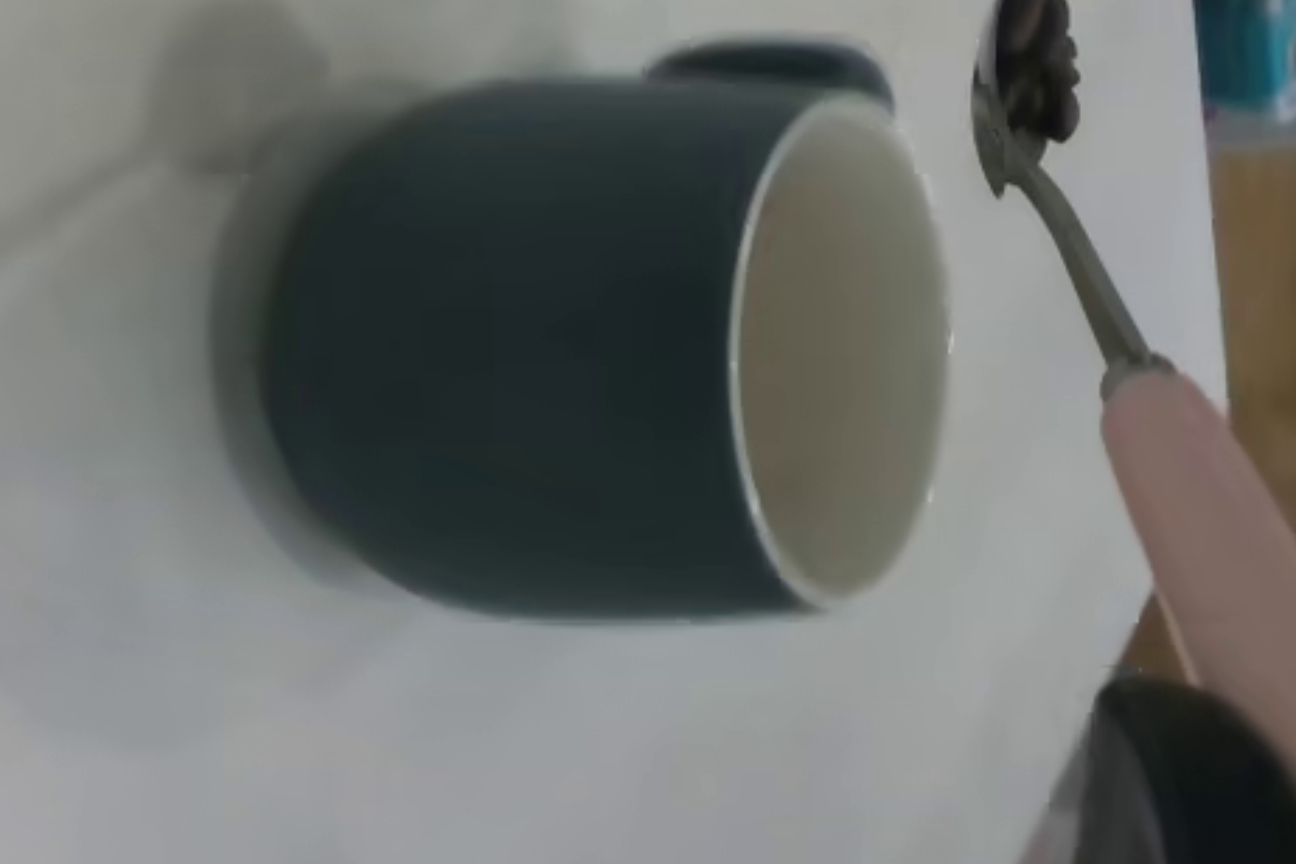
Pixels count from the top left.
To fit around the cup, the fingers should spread 11.4 cm.
